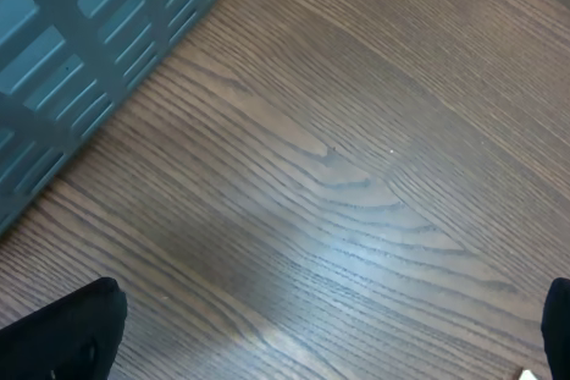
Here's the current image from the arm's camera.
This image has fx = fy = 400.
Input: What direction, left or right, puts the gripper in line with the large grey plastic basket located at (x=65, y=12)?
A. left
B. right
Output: A
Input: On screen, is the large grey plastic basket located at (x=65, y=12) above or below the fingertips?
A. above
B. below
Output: A
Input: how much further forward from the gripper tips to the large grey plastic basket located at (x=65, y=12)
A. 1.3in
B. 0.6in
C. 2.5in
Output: C
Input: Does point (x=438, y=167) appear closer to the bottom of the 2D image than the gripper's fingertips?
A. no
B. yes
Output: A
